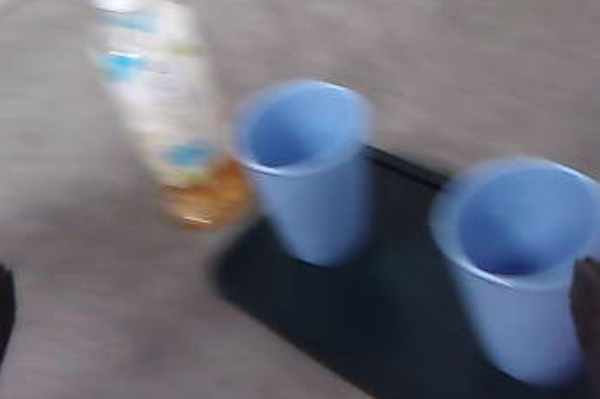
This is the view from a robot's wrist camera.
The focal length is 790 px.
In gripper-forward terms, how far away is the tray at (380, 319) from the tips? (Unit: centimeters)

30.5 cm

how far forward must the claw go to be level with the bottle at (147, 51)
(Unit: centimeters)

36.8 cm

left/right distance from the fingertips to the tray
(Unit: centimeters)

Right by 5.5 cm

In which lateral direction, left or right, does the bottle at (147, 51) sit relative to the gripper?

Left

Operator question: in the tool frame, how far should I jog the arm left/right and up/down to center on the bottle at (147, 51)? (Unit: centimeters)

Left by 9.1 cm; down by 8.0 cm

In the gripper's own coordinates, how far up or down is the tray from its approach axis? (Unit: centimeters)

Down by 23.6 cm

